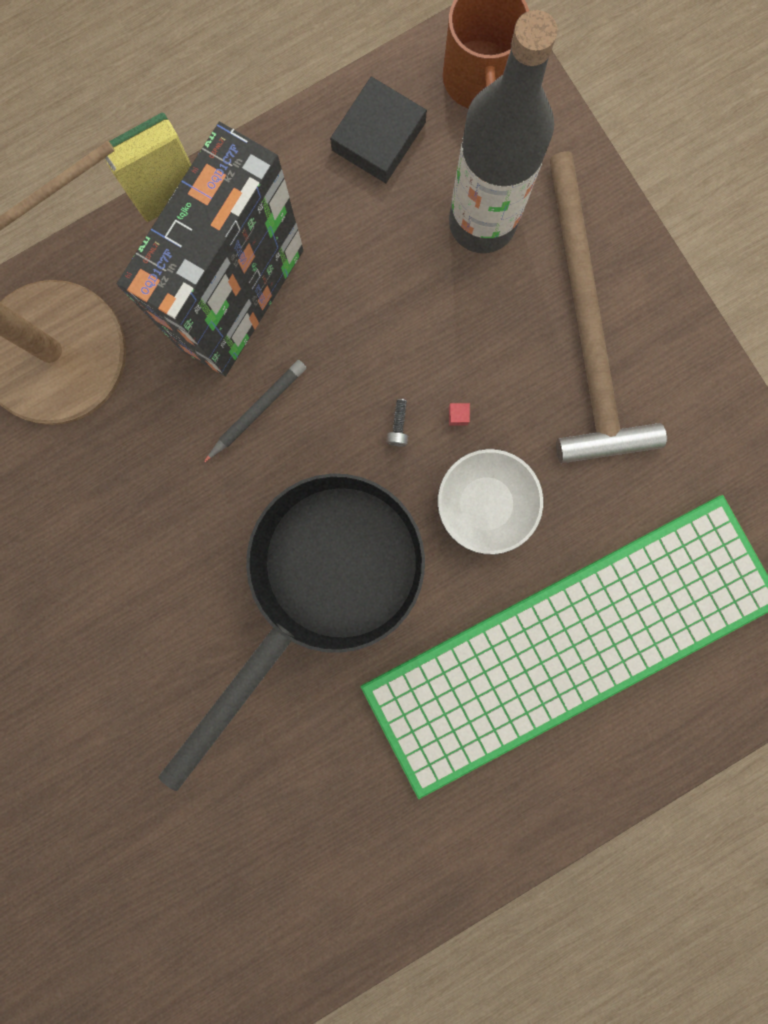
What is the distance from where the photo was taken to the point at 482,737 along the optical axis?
791mm

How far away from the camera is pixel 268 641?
2.356 feet

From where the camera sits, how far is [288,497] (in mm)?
757

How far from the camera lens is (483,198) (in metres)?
0.719

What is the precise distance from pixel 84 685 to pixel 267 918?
310mm

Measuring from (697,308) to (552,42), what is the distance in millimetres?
385

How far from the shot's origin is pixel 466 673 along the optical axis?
2.601 feet

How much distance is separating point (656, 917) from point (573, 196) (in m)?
1.560

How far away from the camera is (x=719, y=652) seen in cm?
81.0

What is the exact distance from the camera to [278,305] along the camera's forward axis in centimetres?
83.7

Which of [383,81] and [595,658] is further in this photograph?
[383,81]

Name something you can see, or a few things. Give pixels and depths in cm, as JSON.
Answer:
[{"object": "bottle", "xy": [504, 142], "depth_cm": 63.6}, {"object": "cube", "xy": [459, 414], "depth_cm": 80.8}]

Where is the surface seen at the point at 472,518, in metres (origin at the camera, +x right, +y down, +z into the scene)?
(0.095, 0.007, 0.817)

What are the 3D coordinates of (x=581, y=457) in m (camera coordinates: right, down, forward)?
(0.208, -0.057, 0.804)

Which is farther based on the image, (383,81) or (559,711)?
(383,81)

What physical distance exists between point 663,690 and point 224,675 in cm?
46.6

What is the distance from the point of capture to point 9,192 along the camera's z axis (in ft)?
5.904
